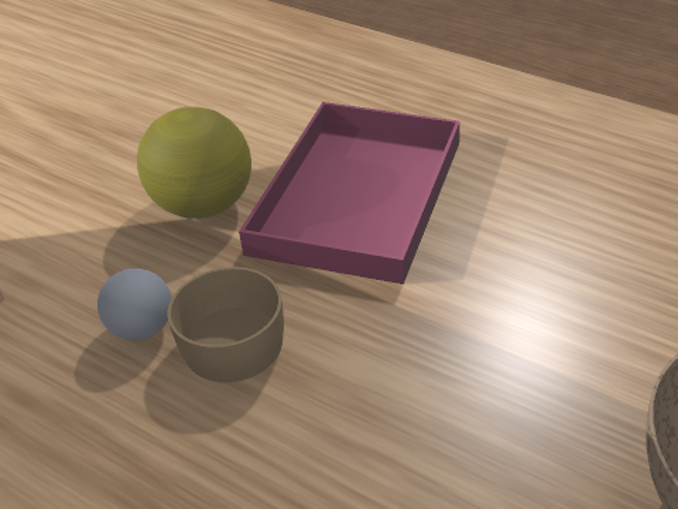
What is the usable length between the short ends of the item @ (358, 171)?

~14.8 centimeters.

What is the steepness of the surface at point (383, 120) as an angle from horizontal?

~89 degrees.

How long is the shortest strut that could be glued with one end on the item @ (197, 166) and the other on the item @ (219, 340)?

~6.4 centimeters.

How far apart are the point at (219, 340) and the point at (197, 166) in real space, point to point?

~11.0 centimeters.

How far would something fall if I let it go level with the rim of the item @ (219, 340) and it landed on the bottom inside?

~2.9 centimeters.

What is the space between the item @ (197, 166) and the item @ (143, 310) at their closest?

~5.8 centimeters.

